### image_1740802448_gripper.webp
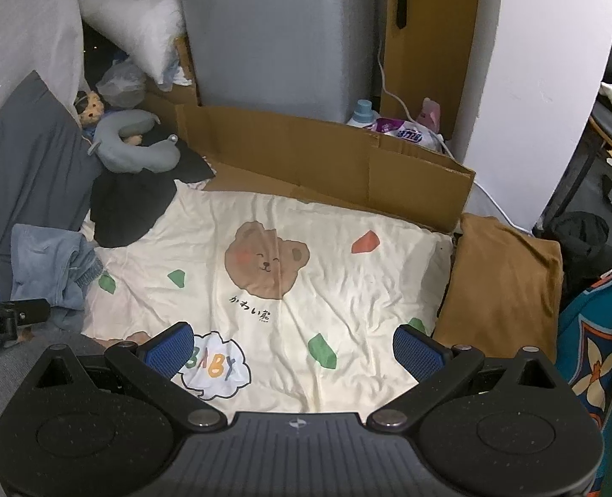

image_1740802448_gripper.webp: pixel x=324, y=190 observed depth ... 852 mm
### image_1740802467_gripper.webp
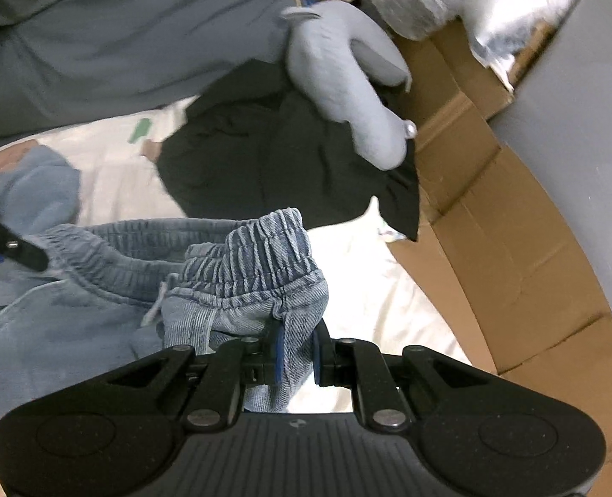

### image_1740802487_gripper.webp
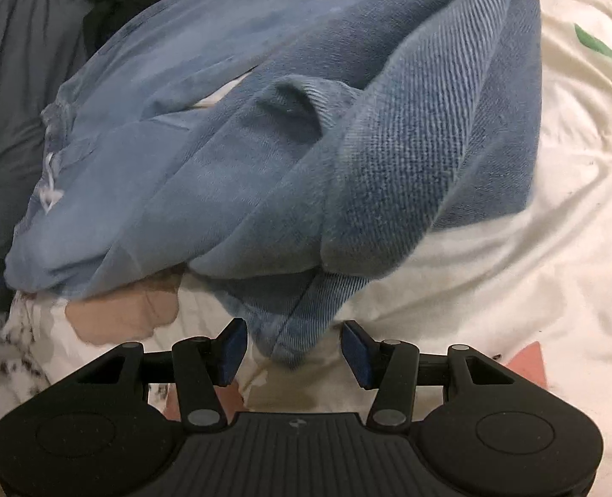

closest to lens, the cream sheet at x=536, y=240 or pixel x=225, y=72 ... The cream sheet at x=536, y=240
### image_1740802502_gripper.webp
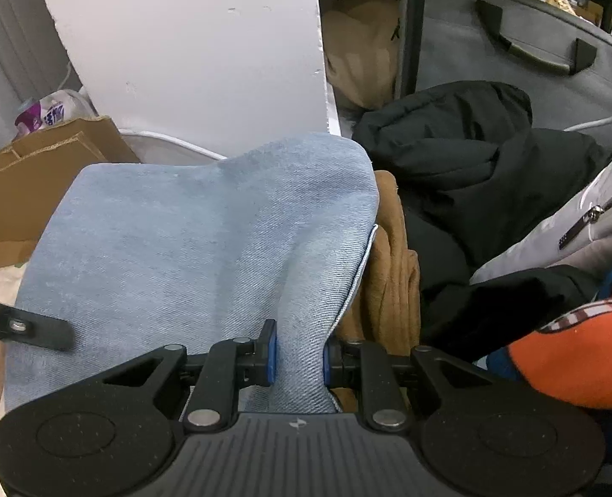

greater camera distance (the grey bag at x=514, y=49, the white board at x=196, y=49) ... The grey bag
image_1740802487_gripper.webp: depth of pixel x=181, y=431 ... 51 mm
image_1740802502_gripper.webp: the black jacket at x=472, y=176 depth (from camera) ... 241 mm
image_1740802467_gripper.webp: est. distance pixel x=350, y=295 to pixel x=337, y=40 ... 336 mm
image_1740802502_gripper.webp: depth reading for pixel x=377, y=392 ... 65 mm
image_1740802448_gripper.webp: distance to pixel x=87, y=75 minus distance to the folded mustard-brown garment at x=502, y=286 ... 231 mm
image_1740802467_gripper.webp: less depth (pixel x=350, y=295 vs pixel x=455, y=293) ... Pixel x=350, y=295
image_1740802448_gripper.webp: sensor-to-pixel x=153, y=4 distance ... 595 mm
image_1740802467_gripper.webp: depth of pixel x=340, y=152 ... 369 mm
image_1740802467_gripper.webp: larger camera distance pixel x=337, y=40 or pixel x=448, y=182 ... Pixel x=448, y=182
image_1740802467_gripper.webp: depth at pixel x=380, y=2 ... 382 mm
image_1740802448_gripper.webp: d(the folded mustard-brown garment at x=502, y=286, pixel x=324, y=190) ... 523 mm
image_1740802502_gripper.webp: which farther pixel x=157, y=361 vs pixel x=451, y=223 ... Pixel x=451, y=223
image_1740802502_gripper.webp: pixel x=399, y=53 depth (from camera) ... 374 mm
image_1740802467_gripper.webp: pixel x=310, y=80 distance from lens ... 346 mm
